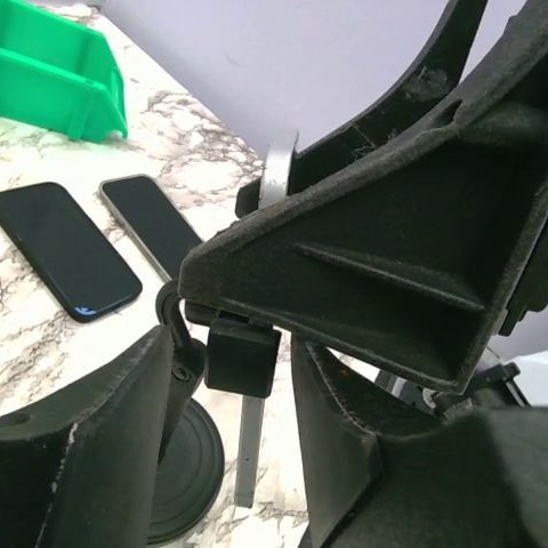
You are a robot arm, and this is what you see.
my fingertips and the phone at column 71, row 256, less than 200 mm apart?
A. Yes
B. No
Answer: B
